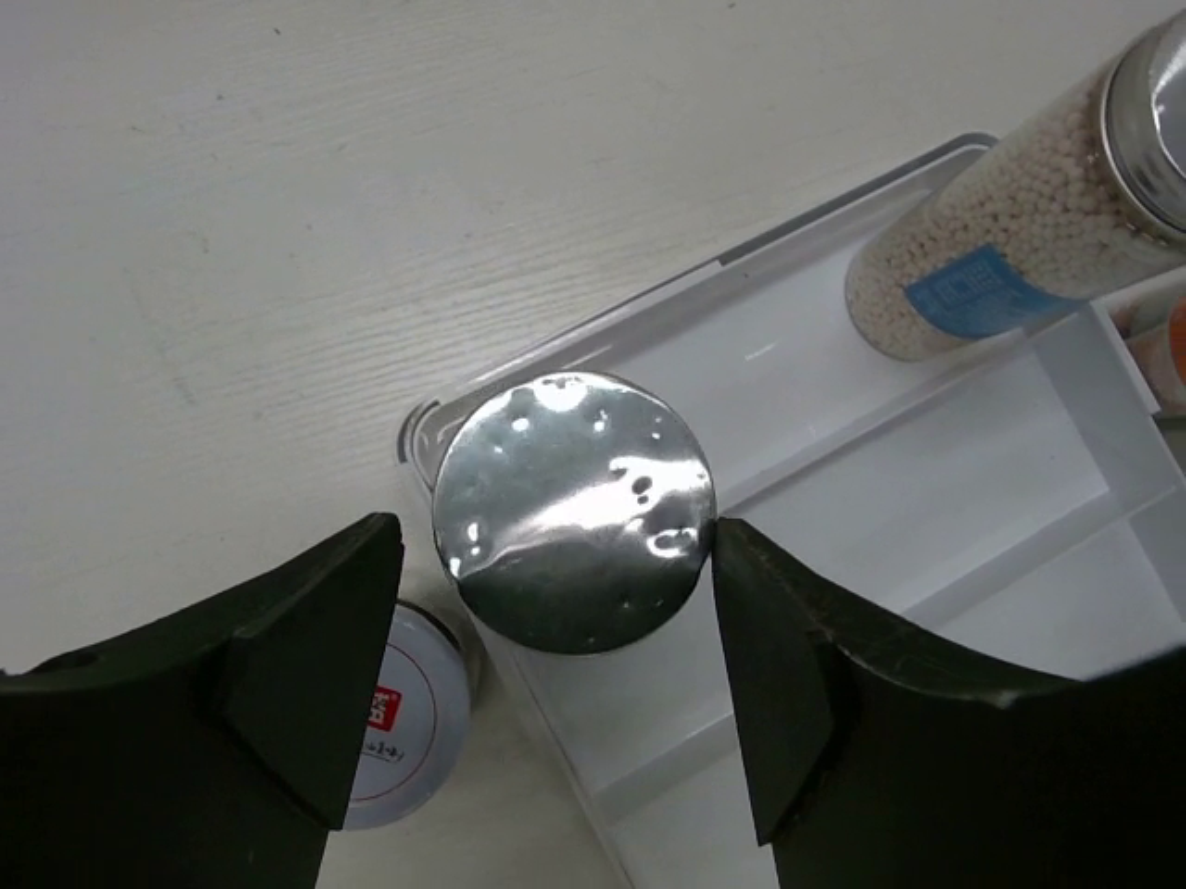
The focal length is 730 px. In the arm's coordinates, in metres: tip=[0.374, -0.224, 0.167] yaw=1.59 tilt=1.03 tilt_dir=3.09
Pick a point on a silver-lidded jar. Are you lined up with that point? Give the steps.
Silver-lidded jar: at (1068, 213)
Where the gripper would land if it went straight down: (552, 533)
Gap right in the image ≈ 0.142 m
Gap up in the image ≈ 0.086 m
Image right, in the arm's axes = (cos(yaw), sin(yaw)) = (cos(1.59), sin(1.59)) = (-0.019, 1.000)
Image up, in the arm's axes = (-sin(yaw), cos(yaw)) = (-1.000, -0.019)
Move = gap right · image right + gap up · image up = 0.142 · (-0.019, 1.000) + 0.086 · (-1.000, -0.019) = (-0.089, 0.140) m
Target = tip + move = (0.374, -0.224) + (-0.089, 0.140) = (0.285, -0.084) m
Distance to move = √((-0.089)² + 0.140²) = 0.166 m
Lined up (within 0.02 m)? 0.166 ≥ 0.02, so no
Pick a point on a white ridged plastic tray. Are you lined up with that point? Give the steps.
White ridged plastic tray: at (990, 489)
Where the gripper would land if it went straight down: (552, 533)
Gap right in the image ≈ 0.200 m
Gap up in the image ≈ 0.022 m
Image right, in the arm's axes = (cos(yaw), sin(yaw)) = (cos(1.59), sin(1.59)) = (-0.019, 1.000)
Image up, in the arm's axes = (-sin(yaw), cos(yaw)) = (-1.000, -0.019)
Move = gap right · image right + gap up · image up = 0.200 · (-0.019, 1.000) + 0.022 · (-1.000, -0.019) = (-0.026, 0.200) m
Target = tip + move = (0.374, -0.224) + (-0.026, 0.200) = (0.348, -0.024) m
Distance to move = √((-0.026)² + 0.200²) = 0.202 m
Lined up (within 0.02 m)? 0.202 ≥ 0.02, so no
